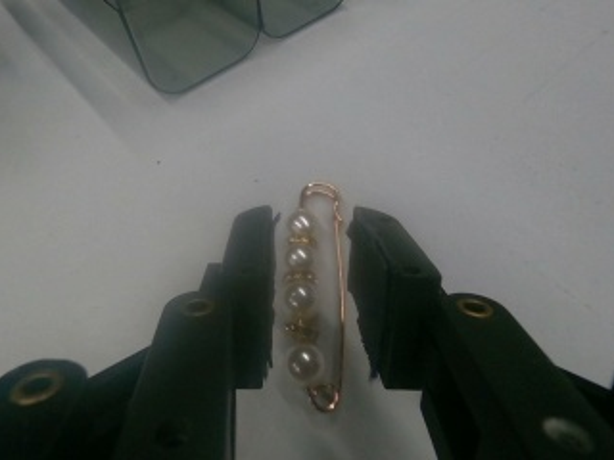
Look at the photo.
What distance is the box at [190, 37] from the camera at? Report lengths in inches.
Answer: 8.4 inches or so.
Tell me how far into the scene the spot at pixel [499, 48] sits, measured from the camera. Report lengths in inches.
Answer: The camera is 7.6 inches from the spot at pixel [499, 48].
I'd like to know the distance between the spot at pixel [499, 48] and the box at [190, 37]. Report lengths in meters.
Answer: Best guess: 0.150 meters.
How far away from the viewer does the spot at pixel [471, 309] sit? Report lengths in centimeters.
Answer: Estimated at 7.3 centimeters.
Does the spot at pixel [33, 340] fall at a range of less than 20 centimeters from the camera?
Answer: Yes
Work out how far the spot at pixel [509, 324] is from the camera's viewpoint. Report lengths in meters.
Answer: The spot at pixel [509, 324] sits about 0.068 meters away.
